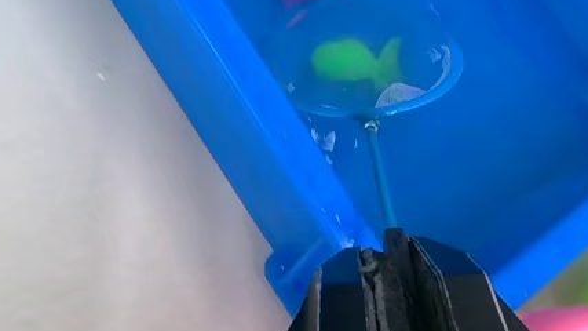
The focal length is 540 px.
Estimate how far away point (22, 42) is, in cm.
18.4
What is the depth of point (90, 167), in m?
0.181
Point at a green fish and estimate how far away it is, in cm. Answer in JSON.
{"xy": [344, 61], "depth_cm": 20.5}
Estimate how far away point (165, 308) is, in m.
0.178
